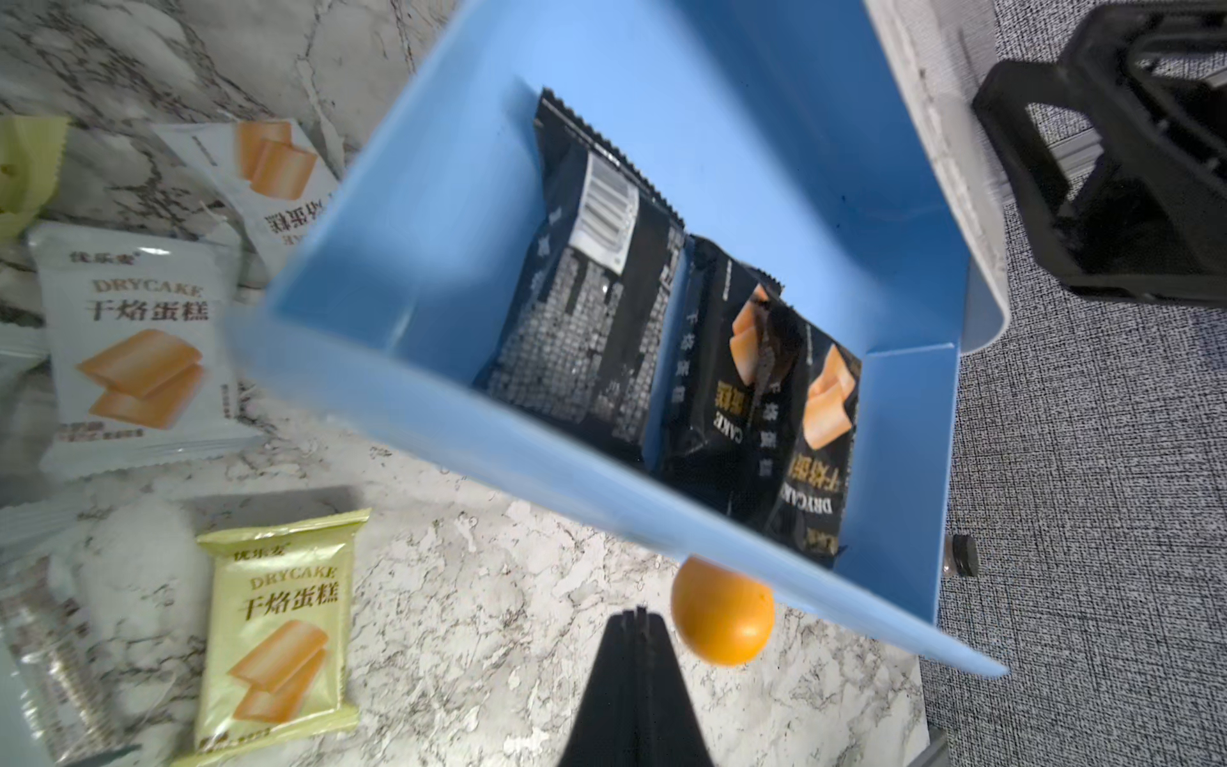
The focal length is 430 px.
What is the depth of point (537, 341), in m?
0.09
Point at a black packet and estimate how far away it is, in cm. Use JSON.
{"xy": [572, 365], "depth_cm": 9.0}
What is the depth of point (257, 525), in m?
0.17
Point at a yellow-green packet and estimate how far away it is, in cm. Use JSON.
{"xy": [283, 571], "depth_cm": 16.6}
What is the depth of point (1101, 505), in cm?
52.4
